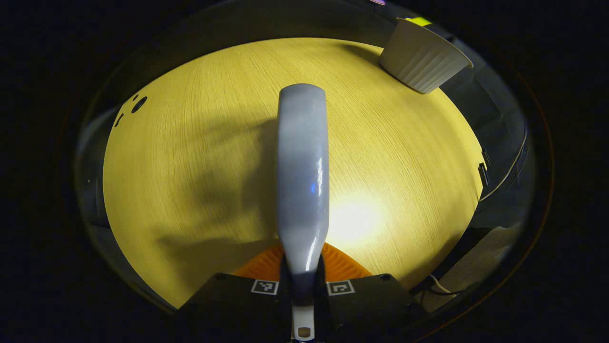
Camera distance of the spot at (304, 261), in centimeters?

8.6 centimeters

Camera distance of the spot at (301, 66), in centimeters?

18.1 centimeters

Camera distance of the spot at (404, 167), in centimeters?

16.6 centimeters

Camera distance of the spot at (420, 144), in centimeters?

18.3 centimeters

